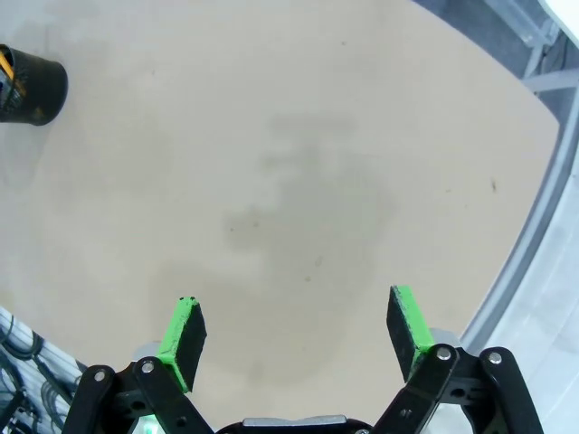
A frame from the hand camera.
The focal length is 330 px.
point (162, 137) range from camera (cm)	31.4
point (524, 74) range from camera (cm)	114.5
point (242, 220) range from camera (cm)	33.4
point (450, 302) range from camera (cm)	36.7
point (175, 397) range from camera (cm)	8.3
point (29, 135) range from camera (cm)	30.1
